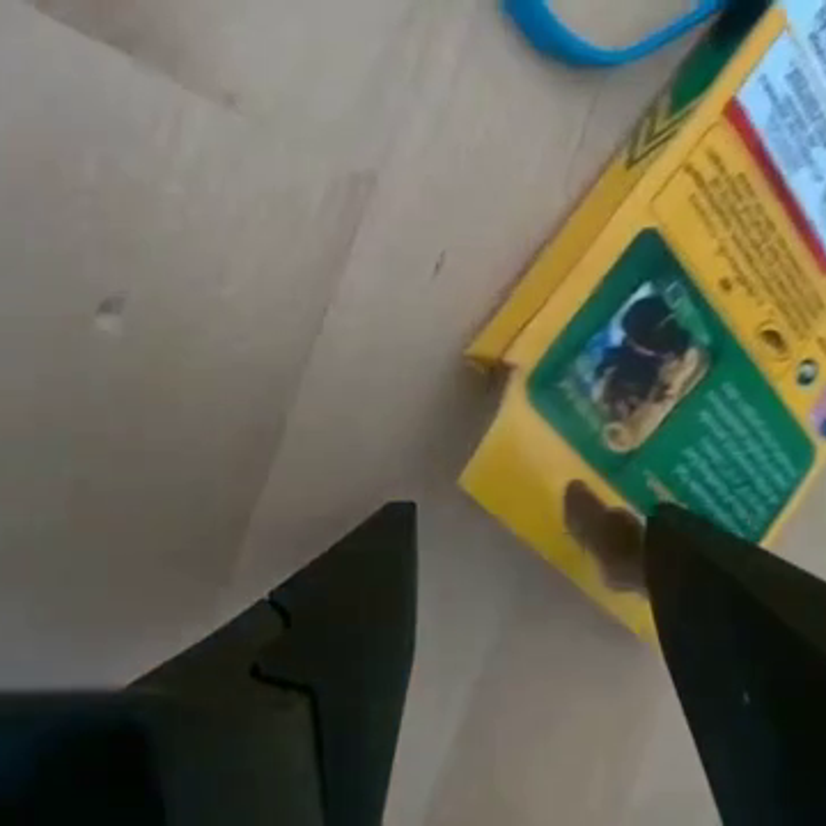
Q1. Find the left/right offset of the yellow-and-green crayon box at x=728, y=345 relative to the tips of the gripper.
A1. My estimate is 0.032 meters right.

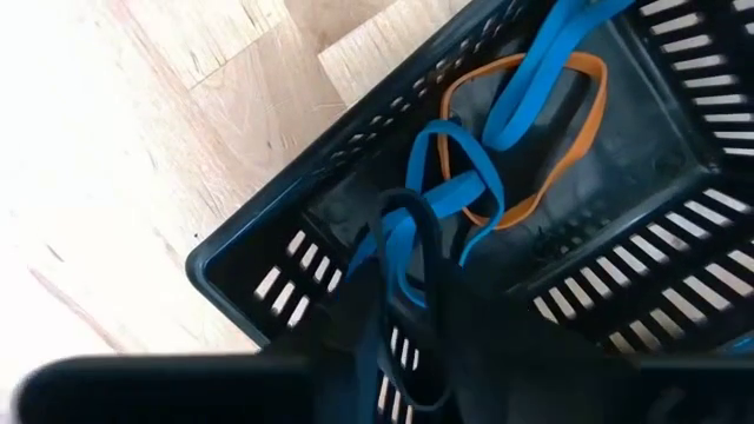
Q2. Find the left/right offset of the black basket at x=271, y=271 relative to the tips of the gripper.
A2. My estimate is 0.044 meters left.

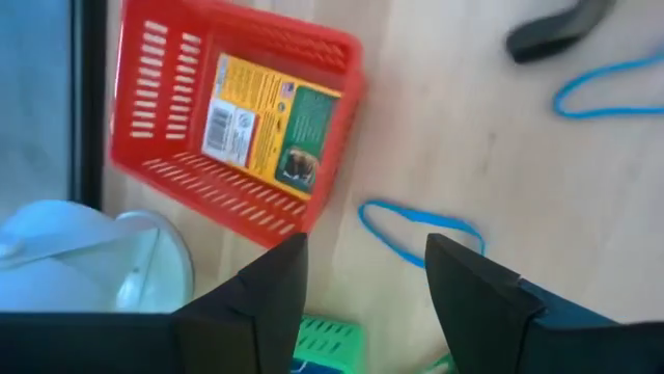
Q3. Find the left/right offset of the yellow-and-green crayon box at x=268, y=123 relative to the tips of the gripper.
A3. My estimate is 0.054 meters left.

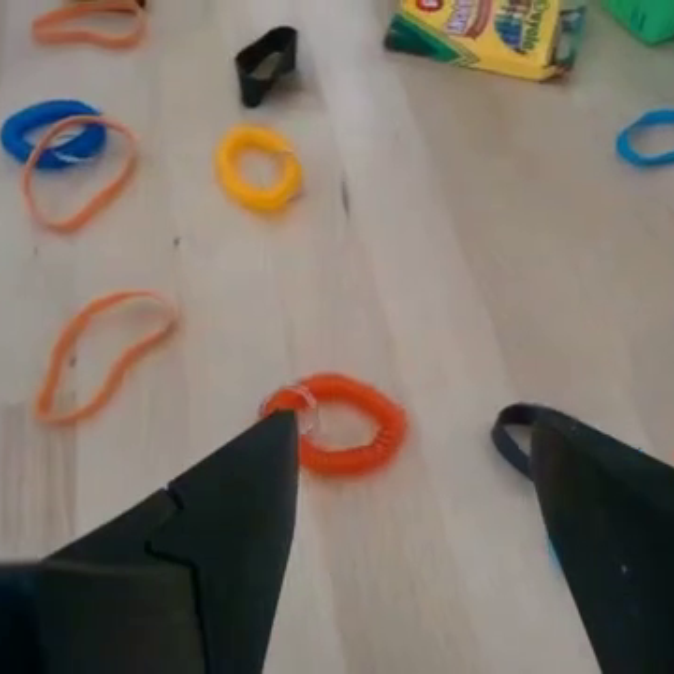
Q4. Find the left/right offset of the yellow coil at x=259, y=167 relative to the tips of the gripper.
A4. My estimate is 0.069 meters left.

